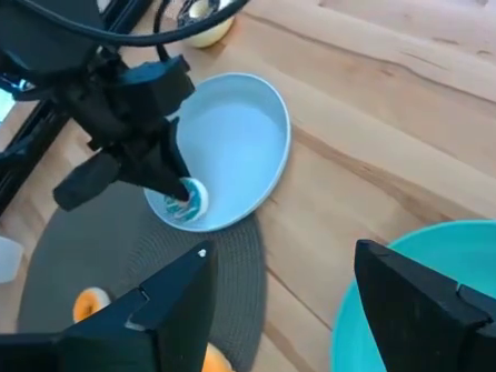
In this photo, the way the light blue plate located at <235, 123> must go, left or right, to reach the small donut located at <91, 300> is left.
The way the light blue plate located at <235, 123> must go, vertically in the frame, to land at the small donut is down.
